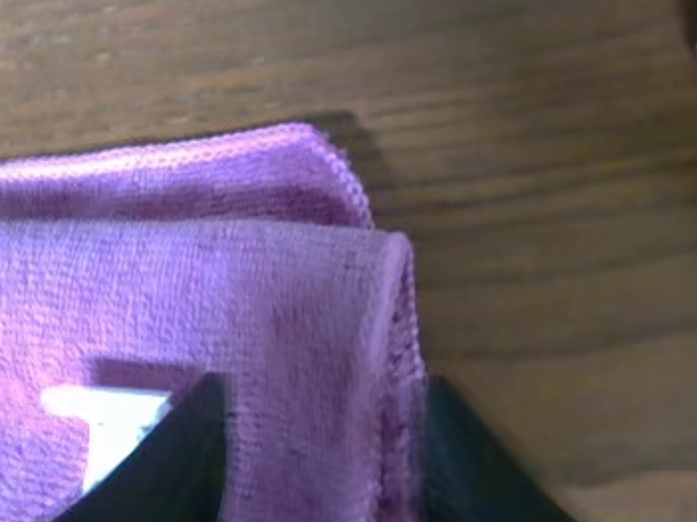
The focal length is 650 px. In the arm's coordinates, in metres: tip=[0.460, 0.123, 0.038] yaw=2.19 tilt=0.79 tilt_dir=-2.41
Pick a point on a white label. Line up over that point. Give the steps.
White label: at (122, 411)
Spot straight below the gripper: (330, 427)
Offset right in the picture ≈ -0.038 m
Offset up in the picture ≈ 0.001 m
Picture right, in the arm's axes = (cos(yaw), sin(yaw)) = (cos(2.19), sin(2.19)) = (-0.580, 0.814)
Picture up, in the arm's axes = (-sin(yaw), cos(yaw)) = (-0.814, -0.580)
Move = offset right · picture right + offset up · picture up = -0.038 · (-0.580, 0.814) + 0.001 · (-0.814, -0.580) = (0.021, -0.032) m
Target = tip + move = (0.460, 0.123) + (0.021, -0.032) = (0.481, 0.091) m
Length of the move = √(0.021² + (-0.032)²) = 0.038 m
Lined up to begin with (within 0.02 m)? 0.038 ≥ 0.02, so no
